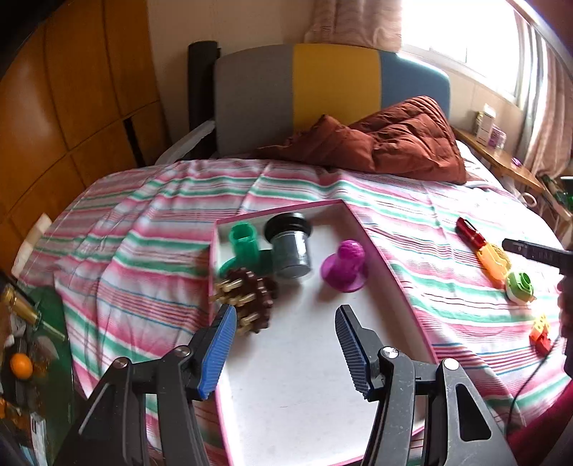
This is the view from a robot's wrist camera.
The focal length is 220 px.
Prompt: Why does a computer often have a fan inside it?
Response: The fan moves air to carry heat away from parts such as the processor.

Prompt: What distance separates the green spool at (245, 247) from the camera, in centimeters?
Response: 22.4 cm

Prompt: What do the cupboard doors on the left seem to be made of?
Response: Brown wood

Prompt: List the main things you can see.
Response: Bed, striped cover, white box, small colourful objects, reddish-brown blanket, cupboard, curtains, gripper fingers

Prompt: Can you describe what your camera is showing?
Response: A shallow white box holding a few small colourful objects sits on a striped bed, with black gripper fingers in front and more small items on the right.

